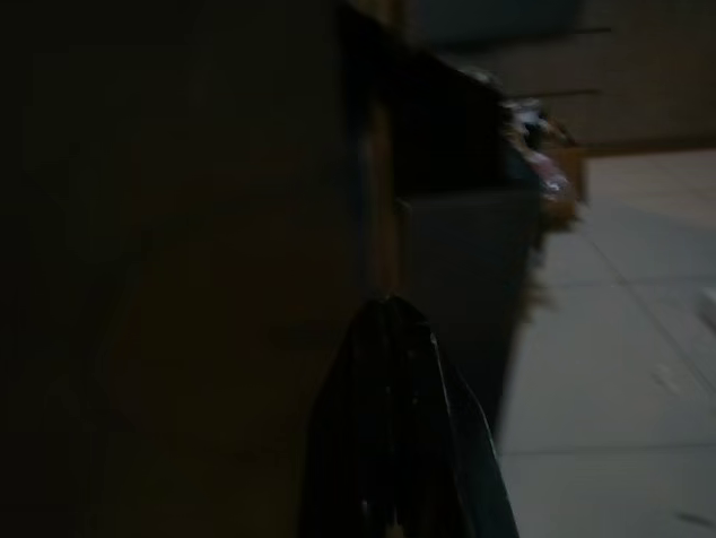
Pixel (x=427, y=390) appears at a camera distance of 7.2 centimetres.
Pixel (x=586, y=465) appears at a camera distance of 93.7 centimetres.
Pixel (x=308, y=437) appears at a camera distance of 7.2 centimetres.
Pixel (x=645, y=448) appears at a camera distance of 95.0 centimetres.
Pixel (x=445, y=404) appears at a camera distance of 7.1 centimetres.
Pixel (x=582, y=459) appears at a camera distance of 94.6 centimetres.
